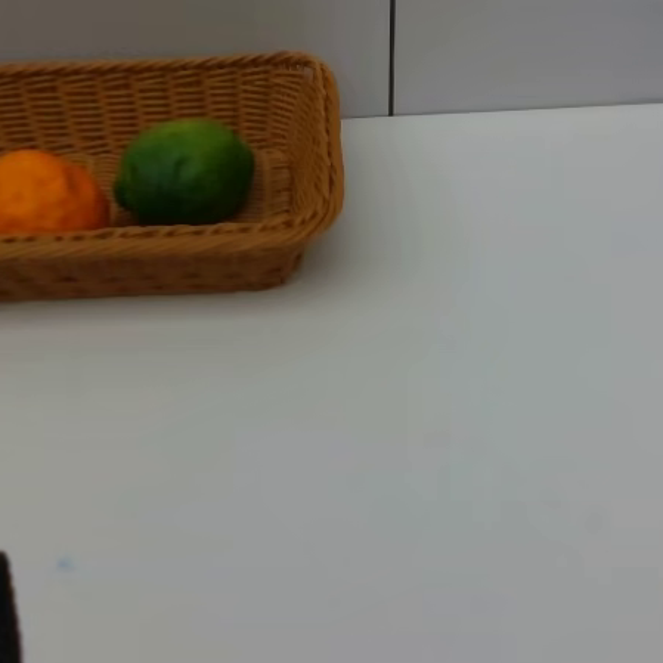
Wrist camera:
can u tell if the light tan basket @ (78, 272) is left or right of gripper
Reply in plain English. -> Looks like left.
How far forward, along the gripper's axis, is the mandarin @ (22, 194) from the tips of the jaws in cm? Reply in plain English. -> Roughly 40.7 cm.
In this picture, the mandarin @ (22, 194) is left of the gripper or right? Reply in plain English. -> Left, that's it.
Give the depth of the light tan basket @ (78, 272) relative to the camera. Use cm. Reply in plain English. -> Around 52.1 cm.
